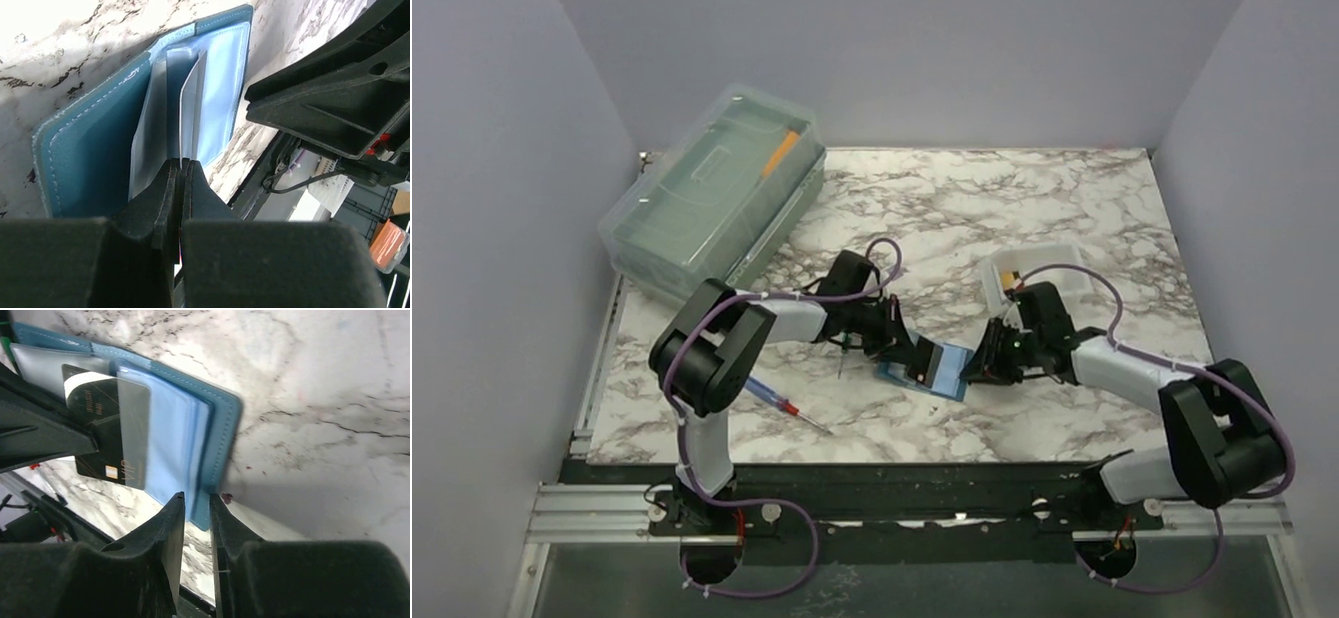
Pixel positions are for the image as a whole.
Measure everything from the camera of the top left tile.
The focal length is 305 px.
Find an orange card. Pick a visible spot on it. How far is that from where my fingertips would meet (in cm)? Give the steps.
Where the fingertips would meet: pixel (183, 167), depth: about 14.9 cm
Orange card: pixel (389, 244), depth: about 214.6 cm
Ahead = object depth - fingertip depth = 214.6 - 14.9 = 199.7 cm
Right of the fingertips: about 138.1 cm
Down from the fingertips: about 80.3 cm
Distance = sqrt(ahead^2 + right^2 + down^2) = sqrt(199.7^2 + 138.1^2 + 80.3^2) = 255.7 cm
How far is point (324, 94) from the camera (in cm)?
18.2
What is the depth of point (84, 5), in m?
0.097
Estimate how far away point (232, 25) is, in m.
0.171
